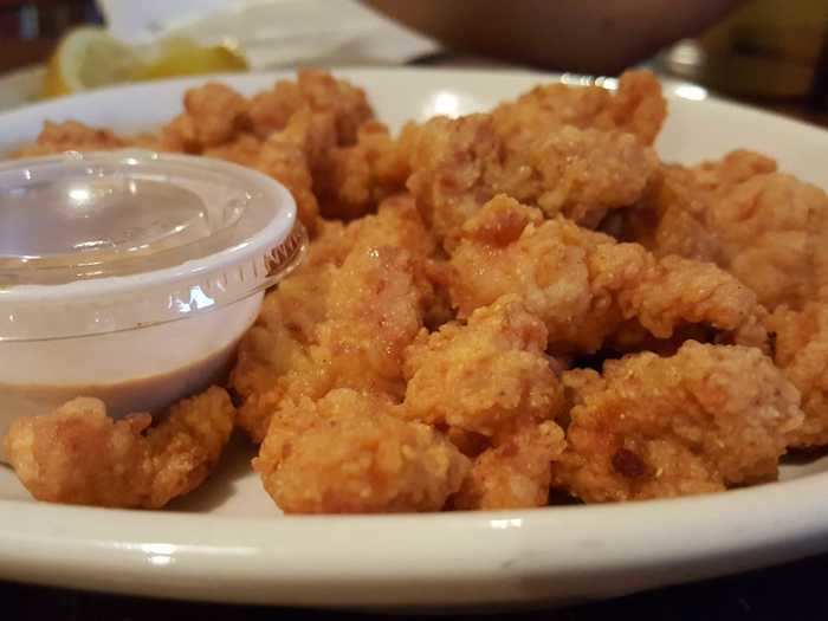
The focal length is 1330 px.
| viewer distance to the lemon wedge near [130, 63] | 42 centimeters |
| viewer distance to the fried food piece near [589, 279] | 24 centimeters |
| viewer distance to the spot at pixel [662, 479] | 22 centimeters |
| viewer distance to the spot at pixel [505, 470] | 22 centimeters |
